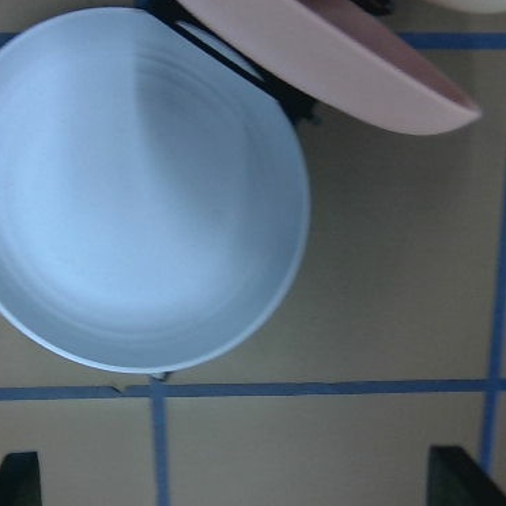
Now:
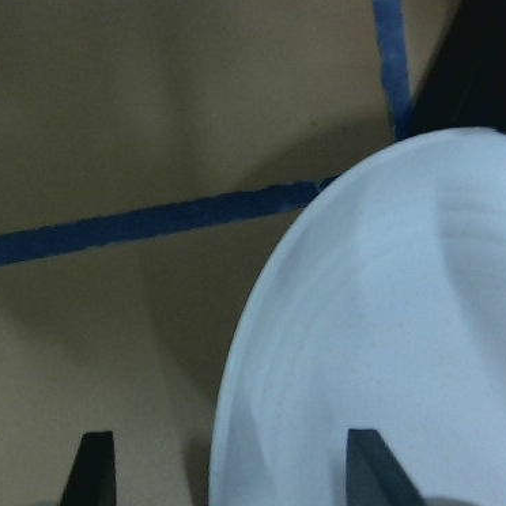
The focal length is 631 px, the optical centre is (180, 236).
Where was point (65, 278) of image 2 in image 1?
out of view
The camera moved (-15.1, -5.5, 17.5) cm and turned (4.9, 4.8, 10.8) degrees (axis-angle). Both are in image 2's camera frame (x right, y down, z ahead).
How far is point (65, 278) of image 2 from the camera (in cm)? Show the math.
Same point in image 1: out of view, so can't triangulate
Depth by eye: about 20.6 cm
